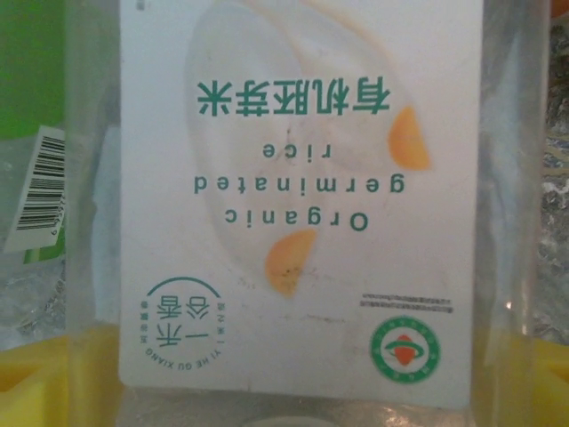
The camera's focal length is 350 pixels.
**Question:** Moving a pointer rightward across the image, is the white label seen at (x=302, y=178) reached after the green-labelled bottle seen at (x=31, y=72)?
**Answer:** yes

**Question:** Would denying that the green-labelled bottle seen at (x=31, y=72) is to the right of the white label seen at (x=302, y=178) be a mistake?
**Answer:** no

